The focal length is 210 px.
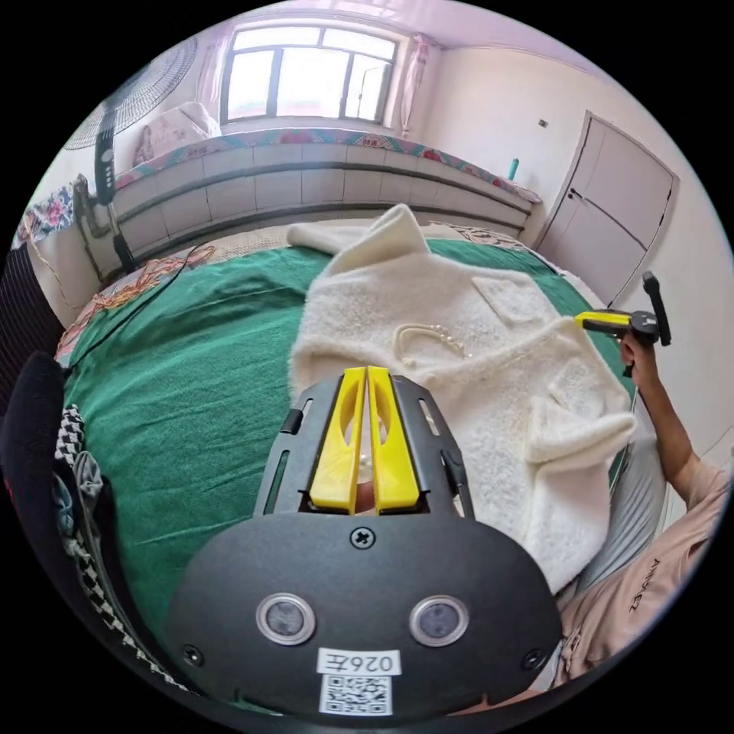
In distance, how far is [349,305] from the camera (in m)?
0.271

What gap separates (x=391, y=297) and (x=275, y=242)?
357 millimetres

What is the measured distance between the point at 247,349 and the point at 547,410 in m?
0.413

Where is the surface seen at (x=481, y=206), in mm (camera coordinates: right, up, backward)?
(855, 1294, -1231)

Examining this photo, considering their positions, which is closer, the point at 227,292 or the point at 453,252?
the point at 227,292

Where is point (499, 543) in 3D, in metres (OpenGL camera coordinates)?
(0.036, -0.047, -0.042)

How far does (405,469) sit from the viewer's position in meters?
0.072

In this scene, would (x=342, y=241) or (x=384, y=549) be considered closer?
(x=384, y=549)

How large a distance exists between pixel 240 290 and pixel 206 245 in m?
0.327

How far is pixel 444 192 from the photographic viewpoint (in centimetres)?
103.5

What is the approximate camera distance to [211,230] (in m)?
0.680

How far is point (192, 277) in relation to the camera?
0.313 metres

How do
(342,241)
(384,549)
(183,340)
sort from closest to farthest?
(384,549) → (183,340) → (342,241)

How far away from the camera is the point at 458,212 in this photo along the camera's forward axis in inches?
48.02

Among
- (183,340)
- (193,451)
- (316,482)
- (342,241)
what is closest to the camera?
(316,482)

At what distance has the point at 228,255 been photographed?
388mm

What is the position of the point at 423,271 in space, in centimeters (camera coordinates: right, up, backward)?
(9.2, 17.6, -33.9)

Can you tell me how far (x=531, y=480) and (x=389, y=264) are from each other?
35.8cm

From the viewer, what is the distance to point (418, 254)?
1.125ft

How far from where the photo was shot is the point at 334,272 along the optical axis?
0.315 metres

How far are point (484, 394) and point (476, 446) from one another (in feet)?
0.233

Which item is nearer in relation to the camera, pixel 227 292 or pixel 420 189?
pixel 227 292

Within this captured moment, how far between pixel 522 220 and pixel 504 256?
1834mm
